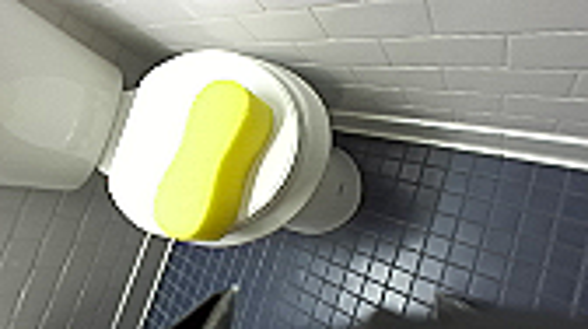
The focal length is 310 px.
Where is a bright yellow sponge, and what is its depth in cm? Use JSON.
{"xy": [211, 159], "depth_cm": 41.2}
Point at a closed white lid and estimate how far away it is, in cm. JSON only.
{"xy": [152, 120], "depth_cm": 64.1}
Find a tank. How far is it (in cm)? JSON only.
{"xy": [54, 113], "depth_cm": 66.6}
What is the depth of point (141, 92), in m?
0.678
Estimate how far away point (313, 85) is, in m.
0.694
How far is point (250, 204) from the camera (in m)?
0.429
